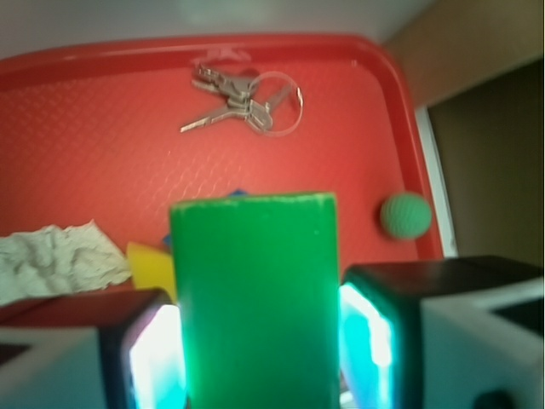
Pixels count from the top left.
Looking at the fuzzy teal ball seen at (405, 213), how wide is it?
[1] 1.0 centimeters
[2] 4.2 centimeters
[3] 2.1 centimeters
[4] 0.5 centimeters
2
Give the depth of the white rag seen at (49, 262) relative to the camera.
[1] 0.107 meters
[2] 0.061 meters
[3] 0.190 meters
3
